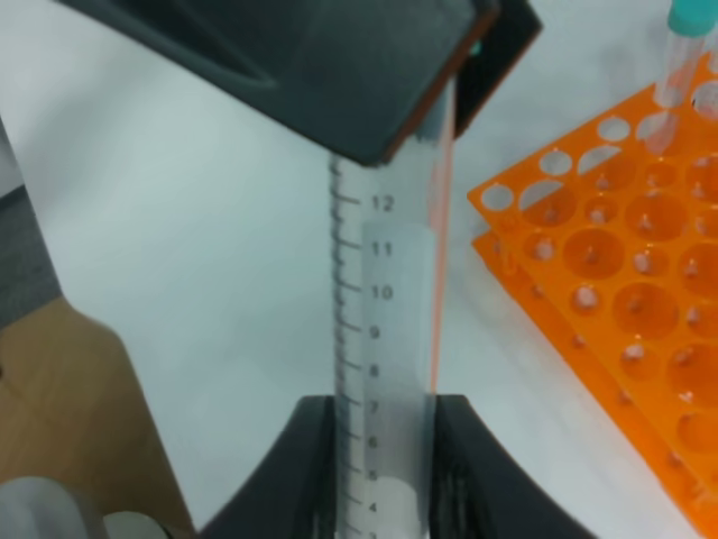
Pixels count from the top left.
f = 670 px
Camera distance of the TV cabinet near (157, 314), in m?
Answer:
Can't see any TV cabinet.
